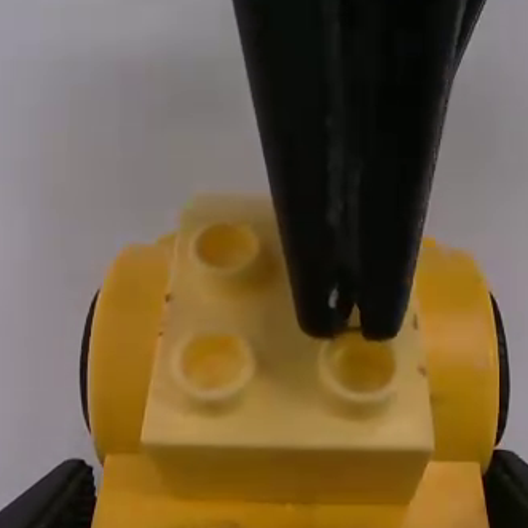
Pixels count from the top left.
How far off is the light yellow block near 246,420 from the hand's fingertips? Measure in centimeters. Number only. 3.4
